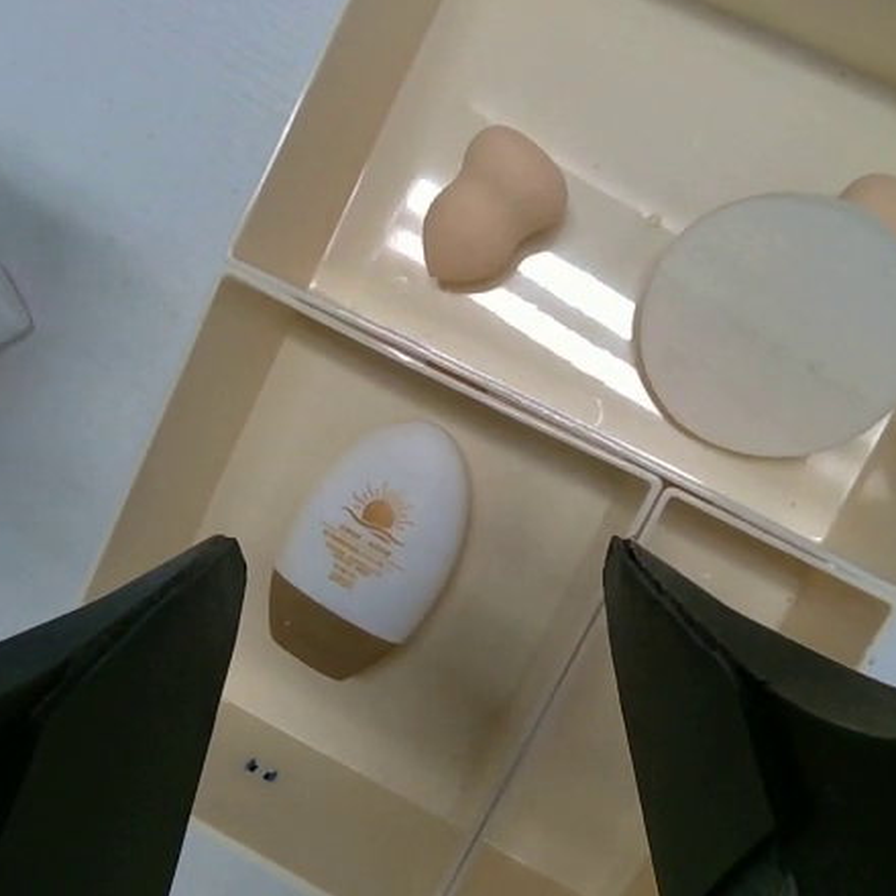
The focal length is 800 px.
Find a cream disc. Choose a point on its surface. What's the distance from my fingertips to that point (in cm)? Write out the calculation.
Where the fingertips would meet: pixel (422, 556), depth ≈ 14.9 cm
Cream disc: pixel (782, 324), depth ≈ 25.7 cm
Ahead = object depth − fingertip depth = 25.7 − 14.9 = 10.8 cm
Right of the fingertips ≈ 11.2 cm
Down from the fingertips ≈ -6.3 cm
Total distance = √(ahead² + right² + down²) = √(10.8² + 11.2² + (-6.3)²) = 16.8 cm
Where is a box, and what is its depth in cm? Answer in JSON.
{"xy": [477, 330], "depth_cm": 30.1}
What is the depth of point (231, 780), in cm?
27.8
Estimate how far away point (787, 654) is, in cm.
9.2
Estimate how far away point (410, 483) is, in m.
0.287
